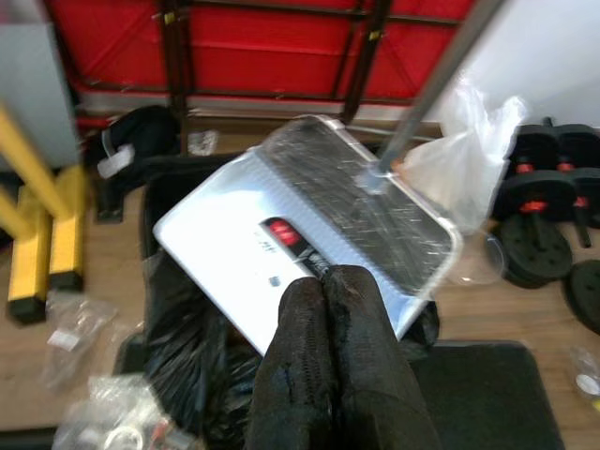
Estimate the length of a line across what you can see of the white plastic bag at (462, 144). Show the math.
Actual span: about 28.5 cm
Opposite edges: (439, 204), (482, 94)
Apparent span = sqrt((482 - 439)^2 + (204 - 94)^2) = 118 px
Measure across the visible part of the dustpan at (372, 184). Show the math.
Actual span: about 20.6 cm
Opposite edges: (327, 117), (438, 283)
Apparent span = sqrt((438 - 327)^2 + (283 - 117)^2) = 200 px
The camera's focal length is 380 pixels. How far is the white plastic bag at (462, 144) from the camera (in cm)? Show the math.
Distance = focal length * actual span / apparent span = 380 * 28.5 / 118 = 91.8 cm
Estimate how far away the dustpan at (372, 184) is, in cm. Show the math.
Distance = focal length * actual span / apparent span = 380 * 20.6 / 200 = 39.1 cm
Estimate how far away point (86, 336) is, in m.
0.749
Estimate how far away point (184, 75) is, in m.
0.785
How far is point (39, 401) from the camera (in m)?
0.704
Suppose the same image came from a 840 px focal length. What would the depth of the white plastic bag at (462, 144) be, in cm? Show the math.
Distance = focal length * actual span / apparent span = 840 * 28.5 / 118 = 202.9 cm
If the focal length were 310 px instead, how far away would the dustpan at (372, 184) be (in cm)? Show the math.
Distance = focal length * actual span / apparent span = 310 * 20.6 / 200 = 31.9 cm
